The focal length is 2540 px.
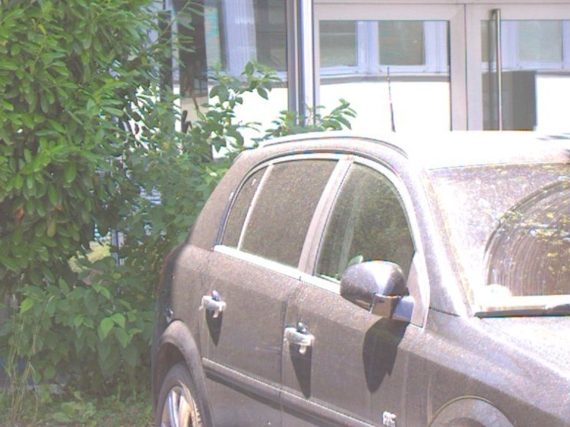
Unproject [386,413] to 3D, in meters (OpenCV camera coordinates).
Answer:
(0.29, 0.57, 7.38)

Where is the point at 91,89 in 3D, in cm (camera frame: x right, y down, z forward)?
(-94, -60, 1227)

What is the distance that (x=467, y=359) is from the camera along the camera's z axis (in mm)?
6909

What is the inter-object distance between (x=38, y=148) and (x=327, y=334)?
456 cm

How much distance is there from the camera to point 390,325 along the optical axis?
7.23 m

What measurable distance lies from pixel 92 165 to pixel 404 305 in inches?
190

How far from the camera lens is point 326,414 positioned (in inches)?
311

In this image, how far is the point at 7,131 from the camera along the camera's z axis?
39.1 ft

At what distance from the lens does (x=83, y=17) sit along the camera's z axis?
12.2m

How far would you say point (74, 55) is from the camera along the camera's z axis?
473 inches

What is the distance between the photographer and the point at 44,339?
12.1 metres

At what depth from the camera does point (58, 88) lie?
1204cm

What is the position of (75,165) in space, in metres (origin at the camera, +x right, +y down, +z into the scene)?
(-0.98, -0.22, 11.91)

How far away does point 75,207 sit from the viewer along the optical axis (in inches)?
474

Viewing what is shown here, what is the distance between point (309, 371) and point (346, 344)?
0.35 m

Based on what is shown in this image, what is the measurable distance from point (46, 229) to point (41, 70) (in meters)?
0.90

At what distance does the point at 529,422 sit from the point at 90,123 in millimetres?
5942
